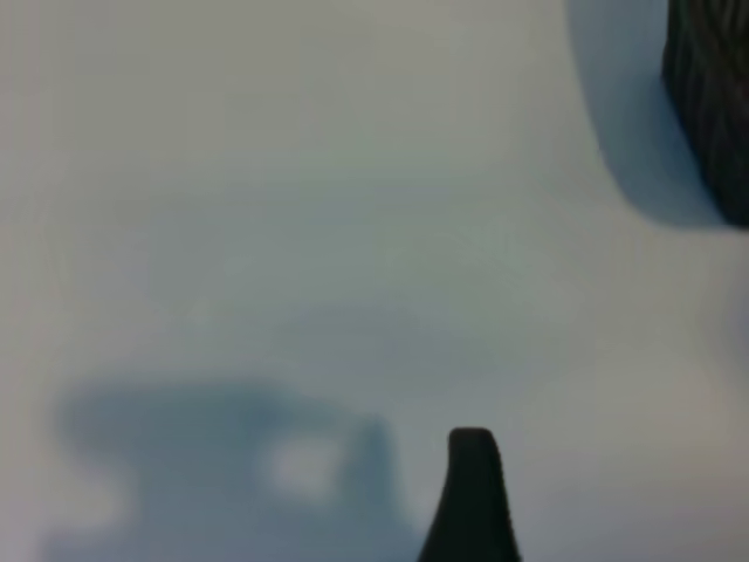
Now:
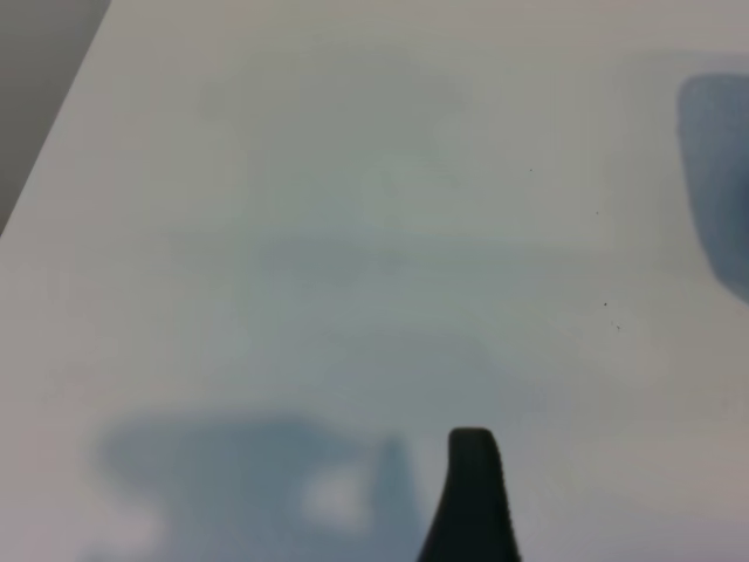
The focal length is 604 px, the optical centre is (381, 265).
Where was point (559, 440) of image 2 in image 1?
[508, 386]
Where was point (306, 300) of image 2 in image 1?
[220, 281]
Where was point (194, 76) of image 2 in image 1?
[48, 36]
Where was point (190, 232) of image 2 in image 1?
[75, 224]
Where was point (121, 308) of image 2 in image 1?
[11, 325]
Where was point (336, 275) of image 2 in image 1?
[250, 248]
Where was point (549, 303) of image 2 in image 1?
[481, 242]
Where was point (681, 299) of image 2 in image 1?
[615, 214]
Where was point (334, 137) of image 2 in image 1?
[223, 88]
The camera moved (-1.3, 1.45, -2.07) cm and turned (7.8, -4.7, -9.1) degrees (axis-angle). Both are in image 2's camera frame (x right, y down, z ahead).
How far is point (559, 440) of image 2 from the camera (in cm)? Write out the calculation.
Same point in image 1: (508, 386)
Lens distortion: small
Corrected for the turn = (508, 386) rotated by (-7.8, 4.7, 9.1) degrees = (538, 502)
Parallax in y = 502 − 440 = 62 px
Pixels from centre = 502 − 265 = 237 px
Depth = (focal length × move down − pixels from centre × move ahead) / parallax = (604 × 1.45 − 237 × (-2.07)) / 62 = (875.8 − (-490.59)) / 62 = 1366.39 / 62 = 22.0 cm
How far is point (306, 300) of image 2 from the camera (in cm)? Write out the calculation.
Same point in image 1: (220, 281)
Lens distortion: small
Corrected for the turn = (220, 281) rotated by (-7.8, 4.7, 9.1) degrees = (264, 341)
Parallax in x = 264 − 306 = -42 px
Pixels from centre = 264 − 381 = -117 px
Depth = (focal length × move right − pixels from centre × move ahead) / parallax = (604 × (-1.3) − (-117) × (-2.07)) / (-42) = (-785.2 − 242.19) / (-42) = -1027.39 / (-42) = 24.5 cm
